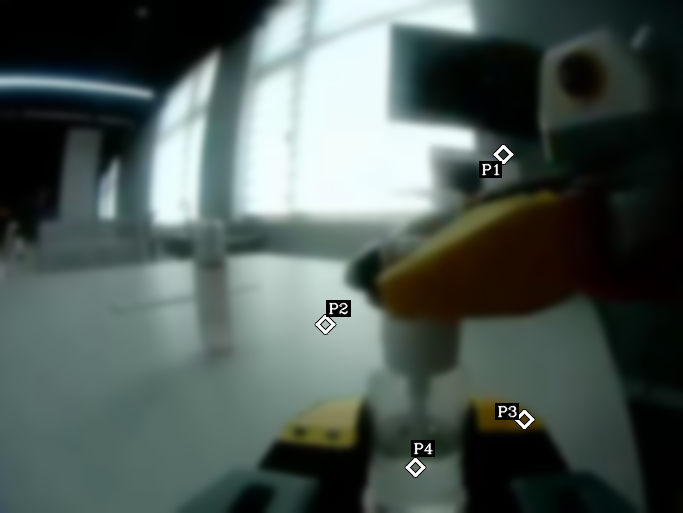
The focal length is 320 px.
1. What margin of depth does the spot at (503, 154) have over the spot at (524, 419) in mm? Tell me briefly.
By about 905 mm.
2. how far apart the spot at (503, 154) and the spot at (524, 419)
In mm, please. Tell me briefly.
1122 mm
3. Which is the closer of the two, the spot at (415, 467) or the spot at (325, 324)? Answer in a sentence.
It's the spot at (415, 467).
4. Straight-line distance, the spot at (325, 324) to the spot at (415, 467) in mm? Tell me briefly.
294 mm
